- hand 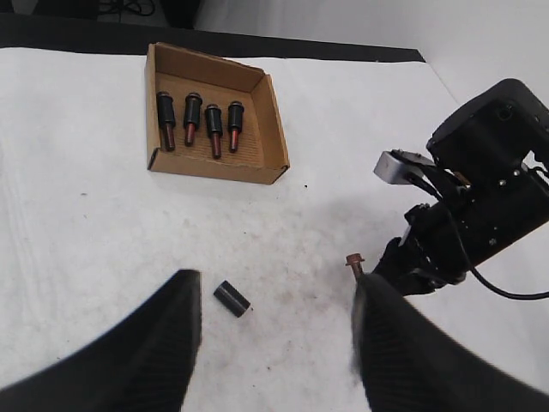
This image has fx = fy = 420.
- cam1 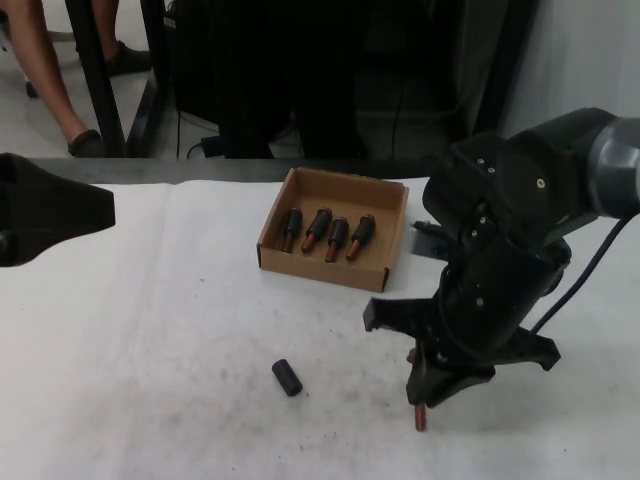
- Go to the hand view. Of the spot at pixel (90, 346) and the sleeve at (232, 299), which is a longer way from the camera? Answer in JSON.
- {"result": "sleeve at (232, 299)"}
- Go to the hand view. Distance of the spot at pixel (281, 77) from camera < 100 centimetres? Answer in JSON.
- {"result": true}
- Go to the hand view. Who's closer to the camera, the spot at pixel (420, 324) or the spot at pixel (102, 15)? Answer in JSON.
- {"result": "spot at pixel (420, 324)"}
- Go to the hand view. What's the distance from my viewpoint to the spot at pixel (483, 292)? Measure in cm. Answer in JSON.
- {"result_cm": 58.0}
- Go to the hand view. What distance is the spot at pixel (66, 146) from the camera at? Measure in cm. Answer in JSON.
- {"result_cm": 41.9}
